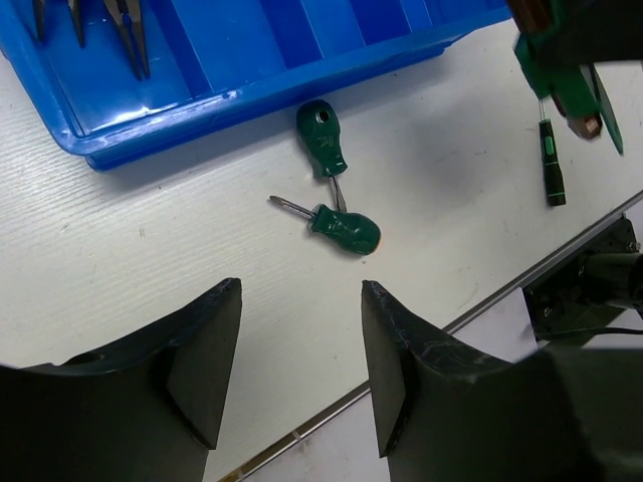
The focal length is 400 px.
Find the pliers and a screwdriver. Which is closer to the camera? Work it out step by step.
Pliers: pixel (126, 27), depth: about 25.6 cm
Screwdriver: pixel (317, 123), depth: about 30.7 cm
Compare the depths: 25.6 < 30.7
Closer: pliers
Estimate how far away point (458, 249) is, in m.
0.403
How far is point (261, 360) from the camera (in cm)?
32.4
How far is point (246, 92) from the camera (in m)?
0.228
